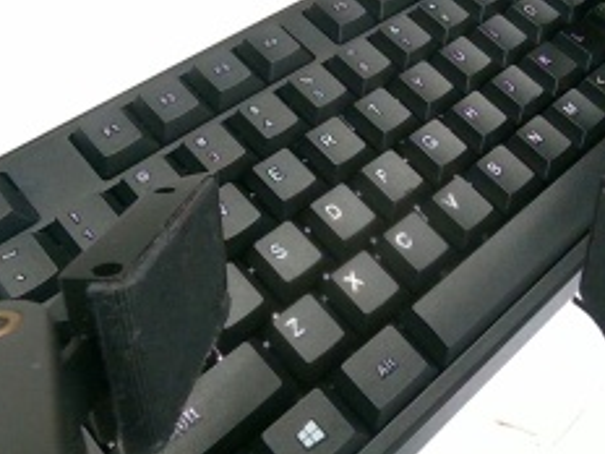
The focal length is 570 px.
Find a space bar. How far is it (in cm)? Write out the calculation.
Position in the image: (481, 288)
Opposite edges: (525, 210), (564, 252)
Size in pixels = √((564 − 525)² + (252 − 210)²) = 57 px
Actual size ≈ 1.6 cm
Depth = focal length × actual size / size in pixels = 570 × 1.6 / 57 = 16.0 cm
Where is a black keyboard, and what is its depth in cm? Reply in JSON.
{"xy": [410, 118], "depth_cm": 16.9}
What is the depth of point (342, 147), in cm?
16.1
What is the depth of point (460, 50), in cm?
18.4
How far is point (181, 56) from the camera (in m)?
0.197
